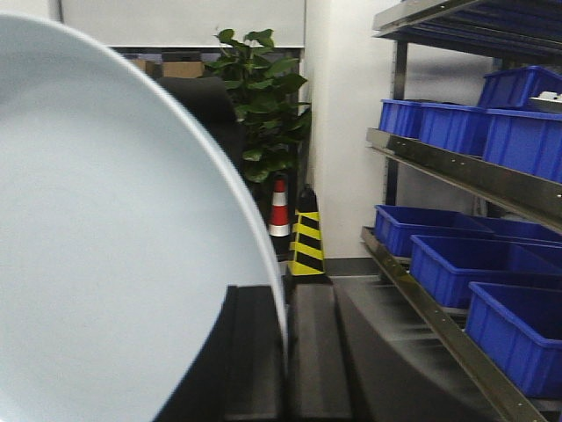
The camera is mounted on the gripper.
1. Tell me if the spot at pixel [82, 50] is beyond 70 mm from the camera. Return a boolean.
true
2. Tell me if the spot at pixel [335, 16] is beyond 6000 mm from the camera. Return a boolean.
false
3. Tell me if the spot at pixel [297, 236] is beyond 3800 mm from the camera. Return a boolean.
false
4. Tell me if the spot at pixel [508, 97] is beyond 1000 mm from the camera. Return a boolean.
true
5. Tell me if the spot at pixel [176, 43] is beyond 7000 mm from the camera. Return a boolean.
false
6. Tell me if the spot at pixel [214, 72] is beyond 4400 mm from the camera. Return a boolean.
false
